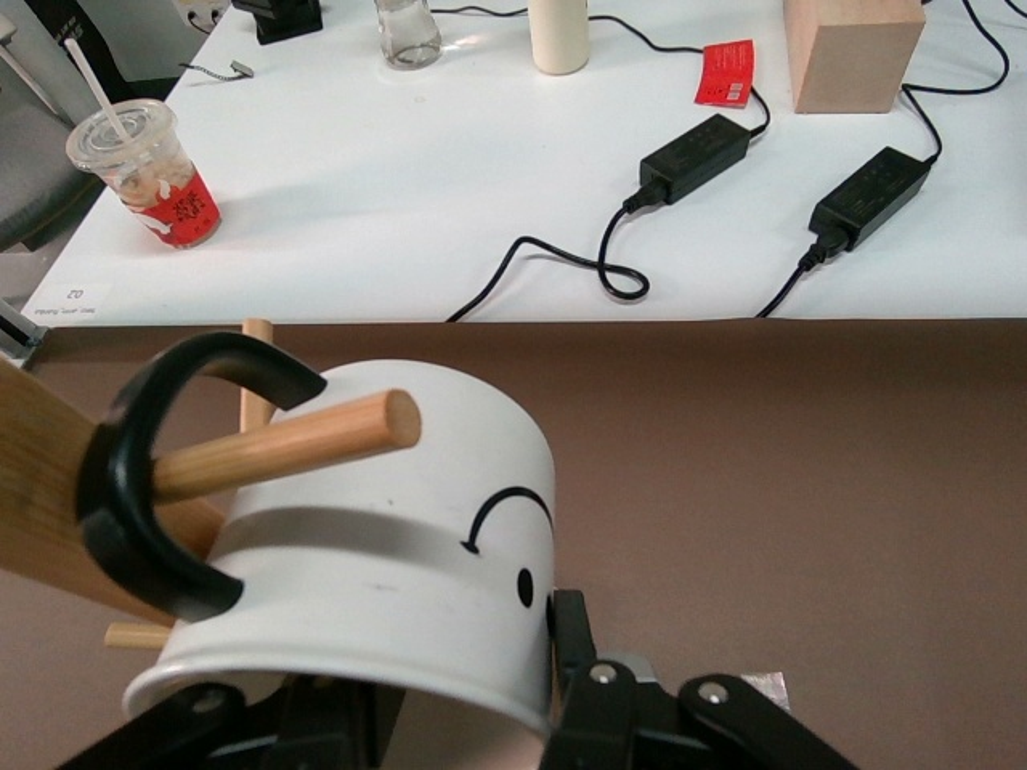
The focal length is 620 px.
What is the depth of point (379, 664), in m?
0.109
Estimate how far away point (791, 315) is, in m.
0.519
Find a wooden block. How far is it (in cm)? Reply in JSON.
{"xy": [849, 50], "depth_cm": 59.8}
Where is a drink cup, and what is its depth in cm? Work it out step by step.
Position in the image: (143, 169)
Edge pixels: (122, 204), (178, 139)
Apparent size = sqrt((178 - 122)^2 + (204 - 139)^2) = 86 px
True size ≈ 8.5 cm
Distance from the camera = focal length * true size / apparent size = 620 * 8.5 / 86 = 61.3 cm
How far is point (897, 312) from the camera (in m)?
0.509
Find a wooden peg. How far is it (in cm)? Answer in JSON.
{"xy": [289, 448], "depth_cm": 10.6}
